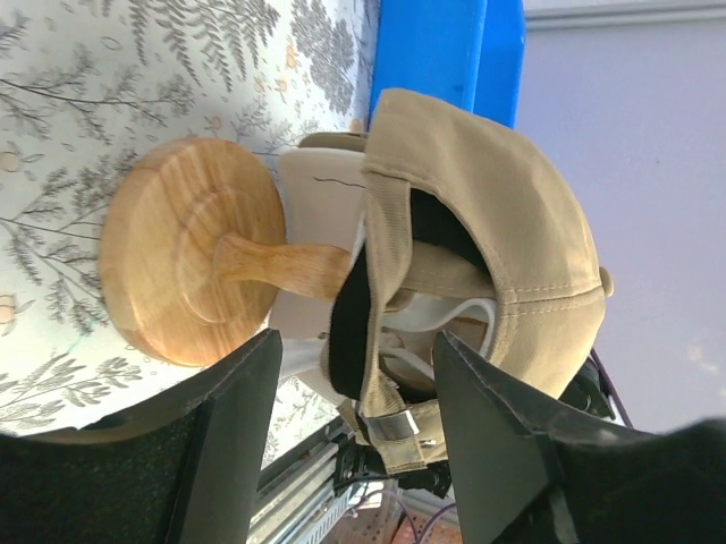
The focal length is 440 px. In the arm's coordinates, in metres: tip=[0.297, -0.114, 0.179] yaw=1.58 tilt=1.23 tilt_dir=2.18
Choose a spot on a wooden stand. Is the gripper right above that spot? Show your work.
Wooden stand: pixel (197, 261)
Spot straight below the gripper: (37, 272)
Error right in the picture ≈ 0.079 m
Error up in the picture ≈ -0.012 m (measured in the arm's xy plane; from this camera angle, the point appears above the landing spot)
Picture right, in the arm's axes = (cos(yaw), sin(yaw)) = (cos(1.58), sin(1.58)) = (-0.009, 1.000)
Picture up, in the arm's axes = (-sin(yaw), cos(yaw)) = (-1.000, -0.009)
Move = error right × picture right + error up × picture up = 0.079 × (-0.009, 1.000) + (-0.012) × (-1.000, -0.009) = (0.011, 0.079) m
Target = tip + move = (0.297, -0.114) + (0.011, 0.079) = (0.308, -0.035) m
Length of the move = √(0.011² + 0.079²) = 0.080 m
Lined up (within 0.02 m)? 0.080 ≥ 0.02, so no
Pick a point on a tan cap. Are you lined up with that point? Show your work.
Tan cap: pixel (429, 147)
Spot straight below the gripper: (37, 272)
Error right in the picture ≈ 0.056 m
Error up in the picture ≈ 0.059 m
Picture right, in the arm's axes = (cos(yaw), sin(yaw)) = (cos(1.58), sin(1.58)) = (-0.009, 1.000)
Picture up, in the arm's axes = (-sin(yaw), cos(yaw)) = (-1.000, -0.009)
Move = error right × picture right + error up × picture up = 0.056 × (-0.009, 1.000) + 0.059 × (-1.000, -0.009) = (-0.060, 0.055) m
Target = tip + move = (0.297, -0.114) + (-0.060, 0.055) = (0.237, -0.059) m
Length of the move = √((-0.060)² + 0.055²) = 0.081 m
Lined up (within 0.02 m)? 0.081 ≥ 0.02, so no
